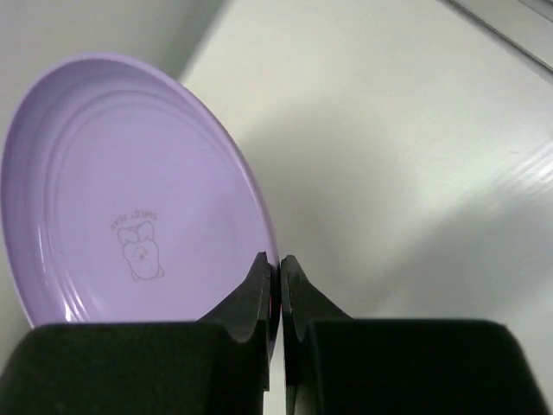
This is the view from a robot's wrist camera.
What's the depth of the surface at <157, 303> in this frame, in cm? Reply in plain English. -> The z-distance from the camera to the surface at <157, 303> is 19.0 cm.
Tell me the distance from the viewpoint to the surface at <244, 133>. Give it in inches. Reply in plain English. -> From where the picture was taken, the surface at <244, 133> is about 14.1 in away.
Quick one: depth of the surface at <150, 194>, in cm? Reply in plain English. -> The range from the camera to the surface at <150, 194> is 17.8 cm.
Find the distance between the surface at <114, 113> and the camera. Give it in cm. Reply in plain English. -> Measured from the camera, the surface at <114, 113> is 17.2 cm away.
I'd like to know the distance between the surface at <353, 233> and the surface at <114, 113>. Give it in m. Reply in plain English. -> The distance of the surface at <353, 233> from the surface at <114, 113> is about 0.198 m.
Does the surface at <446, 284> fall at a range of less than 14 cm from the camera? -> No.
